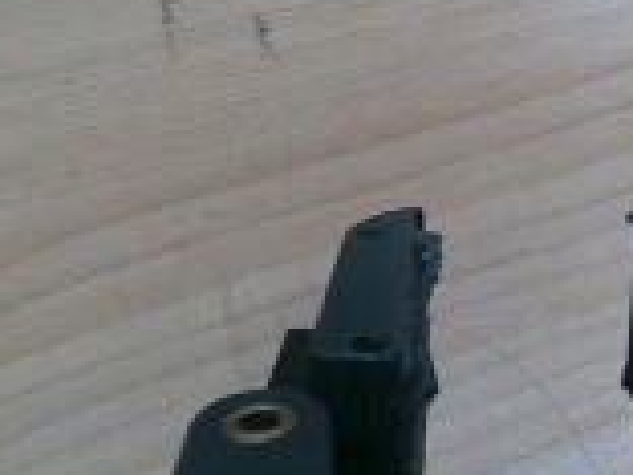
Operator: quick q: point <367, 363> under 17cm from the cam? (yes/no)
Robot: Yes
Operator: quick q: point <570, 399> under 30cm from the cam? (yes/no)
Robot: Yes
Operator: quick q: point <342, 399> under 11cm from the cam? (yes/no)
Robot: Yes
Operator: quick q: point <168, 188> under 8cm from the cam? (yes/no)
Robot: No
